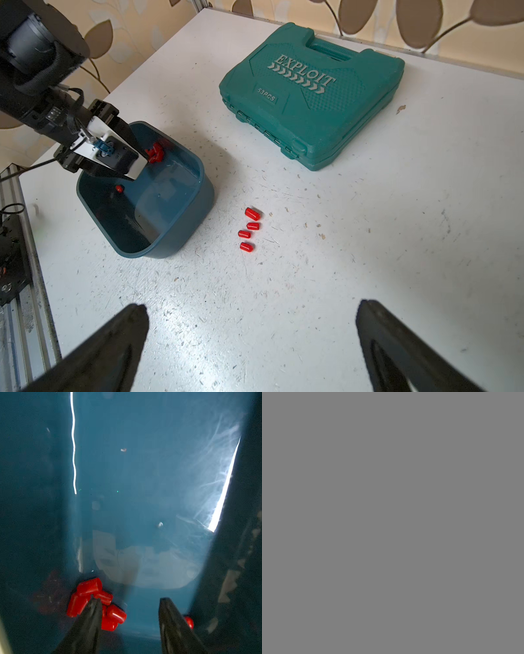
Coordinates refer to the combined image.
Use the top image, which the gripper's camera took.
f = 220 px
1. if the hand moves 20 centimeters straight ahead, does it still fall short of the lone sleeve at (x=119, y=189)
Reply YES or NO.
YES.
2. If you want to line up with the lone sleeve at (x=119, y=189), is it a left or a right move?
Left.
